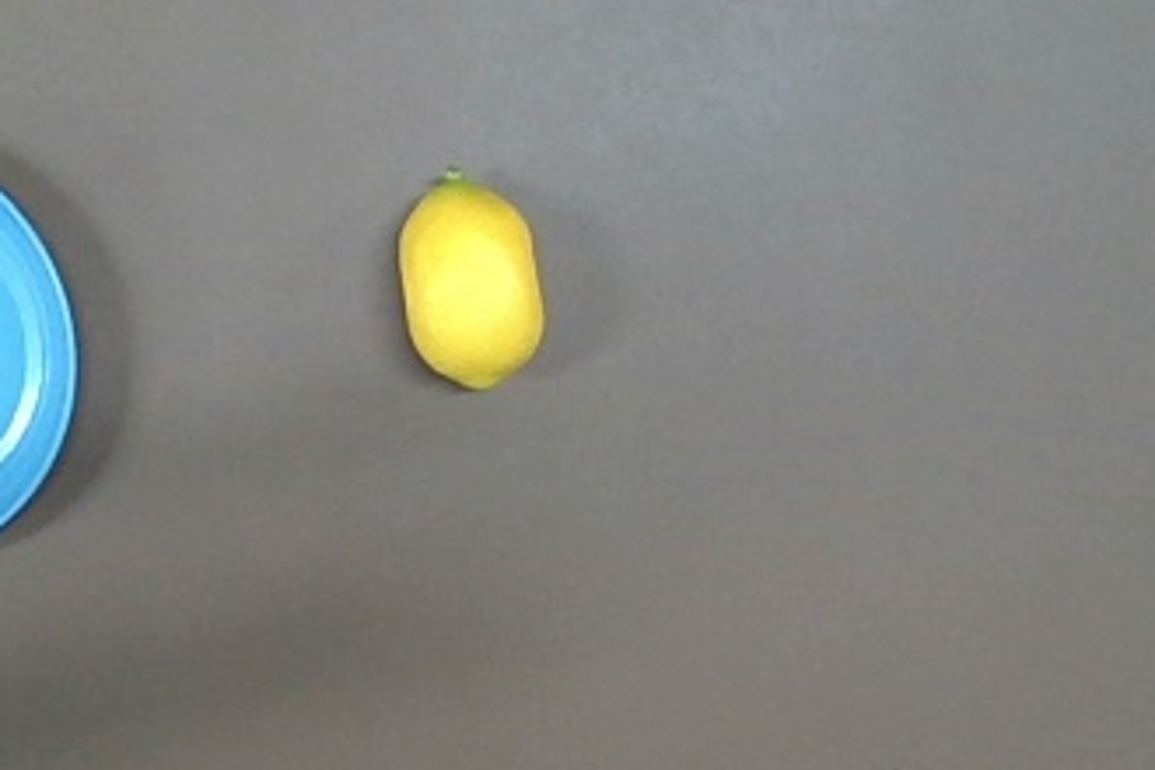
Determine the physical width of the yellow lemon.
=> 5.5 cm
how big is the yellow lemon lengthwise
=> 9.3 cm
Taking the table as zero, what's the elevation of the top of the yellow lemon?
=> 5.9 cm
